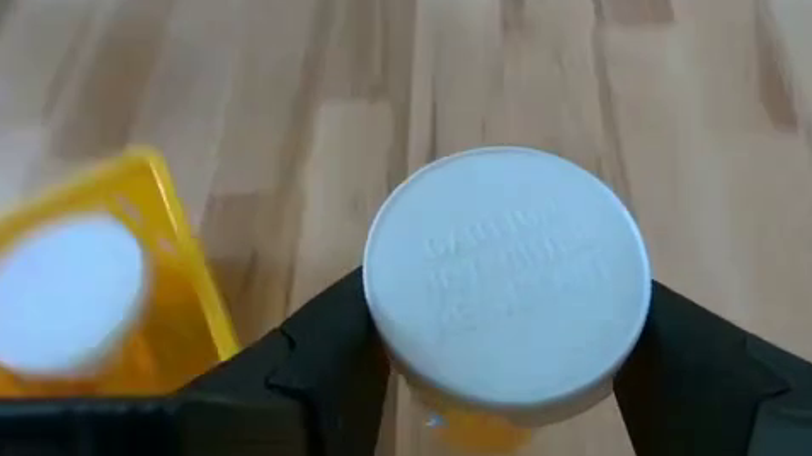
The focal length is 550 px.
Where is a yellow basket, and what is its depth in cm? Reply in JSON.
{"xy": [182, 341], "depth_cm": 20.2}
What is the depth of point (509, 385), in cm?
7.5
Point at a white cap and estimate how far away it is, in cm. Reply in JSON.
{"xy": [508, 266], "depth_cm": 8.4}
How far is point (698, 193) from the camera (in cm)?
22.8
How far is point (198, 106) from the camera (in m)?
0.260
